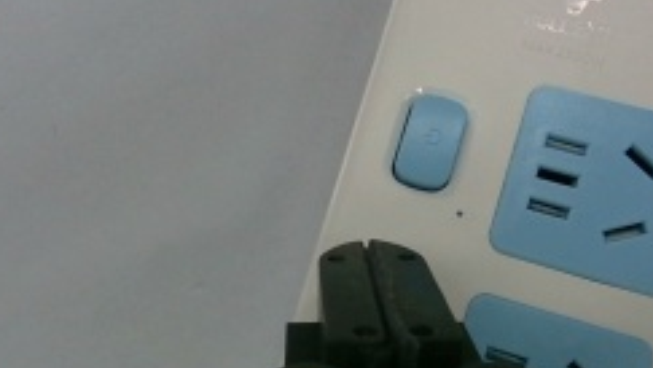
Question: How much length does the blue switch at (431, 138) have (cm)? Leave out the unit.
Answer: 1.8

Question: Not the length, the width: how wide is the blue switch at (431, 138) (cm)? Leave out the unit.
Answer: 1.1

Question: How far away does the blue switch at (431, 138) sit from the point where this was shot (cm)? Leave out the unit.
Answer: 11.4

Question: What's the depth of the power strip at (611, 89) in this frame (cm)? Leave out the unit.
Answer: 11.2

